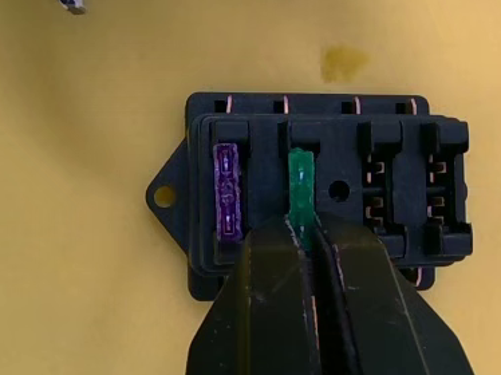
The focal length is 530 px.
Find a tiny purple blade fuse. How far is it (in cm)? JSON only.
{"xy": [227, 169], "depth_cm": 11.6}
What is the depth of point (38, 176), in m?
0.13
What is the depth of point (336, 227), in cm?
9.8
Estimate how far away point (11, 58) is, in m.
0.13
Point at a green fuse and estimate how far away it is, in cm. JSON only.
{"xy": [302, 164], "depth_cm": 11.2}
